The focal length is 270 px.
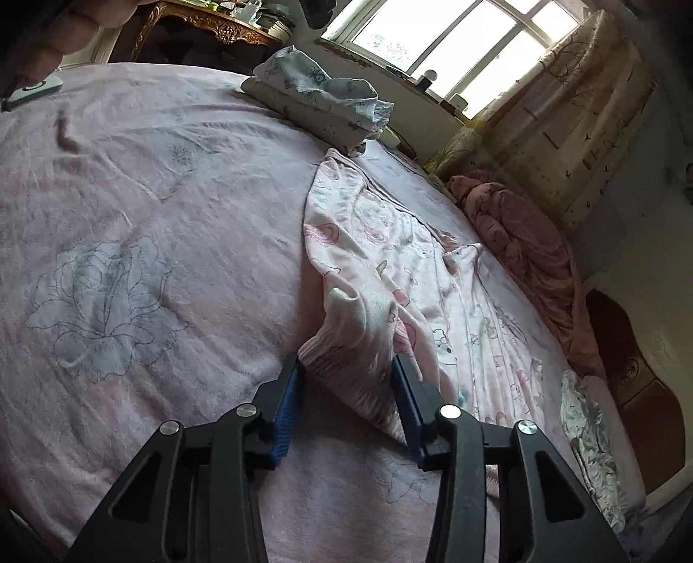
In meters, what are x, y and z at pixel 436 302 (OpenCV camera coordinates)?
(0.083, 0.010, 0.235)

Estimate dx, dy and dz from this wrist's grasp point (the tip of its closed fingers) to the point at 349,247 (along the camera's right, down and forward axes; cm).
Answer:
(0.1, -6.9, 6.1)

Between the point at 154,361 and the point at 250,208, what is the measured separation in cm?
12.9

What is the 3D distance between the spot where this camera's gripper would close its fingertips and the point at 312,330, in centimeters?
2.7

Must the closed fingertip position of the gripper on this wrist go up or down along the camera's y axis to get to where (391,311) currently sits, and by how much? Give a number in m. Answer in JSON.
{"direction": "up", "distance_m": 0.027}

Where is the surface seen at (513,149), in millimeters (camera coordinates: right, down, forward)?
(841, -720, 1001)

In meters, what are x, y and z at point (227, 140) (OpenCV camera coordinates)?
(-0.122, -0.155, 0.220)

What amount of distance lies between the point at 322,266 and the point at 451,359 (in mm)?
112

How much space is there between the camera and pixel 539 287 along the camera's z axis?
82.9 centimetres

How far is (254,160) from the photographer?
0.23 m

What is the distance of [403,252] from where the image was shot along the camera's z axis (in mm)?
282

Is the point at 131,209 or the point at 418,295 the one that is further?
the point at 418,295

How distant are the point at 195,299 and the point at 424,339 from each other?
0.419 feet

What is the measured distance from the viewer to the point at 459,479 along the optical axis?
0.05 m

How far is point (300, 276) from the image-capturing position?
161mm

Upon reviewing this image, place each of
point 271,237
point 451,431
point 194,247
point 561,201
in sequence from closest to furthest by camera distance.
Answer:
point 451,431 → point 194,247 → point 271,237 → point 561,201

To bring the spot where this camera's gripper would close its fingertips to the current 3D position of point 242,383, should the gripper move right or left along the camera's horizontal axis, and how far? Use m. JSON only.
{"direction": "left", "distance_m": 0.043}

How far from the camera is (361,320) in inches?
4.39

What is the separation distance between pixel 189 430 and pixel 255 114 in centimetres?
45.2

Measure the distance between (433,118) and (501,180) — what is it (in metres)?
0.47

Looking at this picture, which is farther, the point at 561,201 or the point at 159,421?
the point at 561,201

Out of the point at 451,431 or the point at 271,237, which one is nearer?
the point at 451,431

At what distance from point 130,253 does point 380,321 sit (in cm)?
12.3

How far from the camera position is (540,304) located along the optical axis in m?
0.80

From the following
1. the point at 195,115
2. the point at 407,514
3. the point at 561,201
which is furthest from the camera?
the point at 561,201

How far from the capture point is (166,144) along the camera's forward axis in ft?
0.51

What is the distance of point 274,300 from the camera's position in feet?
0.45
